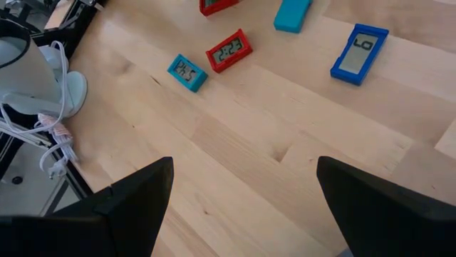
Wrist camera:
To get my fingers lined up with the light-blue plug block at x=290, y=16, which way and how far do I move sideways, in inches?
2.8 inches to the right.
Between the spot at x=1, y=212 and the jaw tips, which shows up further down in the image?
The spot at x=1, y=212.
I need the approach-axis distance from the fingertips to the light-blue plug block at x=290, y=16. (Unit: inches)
Roughly 9.2 inches.
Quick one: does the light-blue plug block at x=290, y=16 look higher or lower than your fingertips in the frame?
Higher.
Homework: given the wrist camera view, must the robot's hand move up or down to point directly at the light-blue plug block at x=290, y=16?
Up.
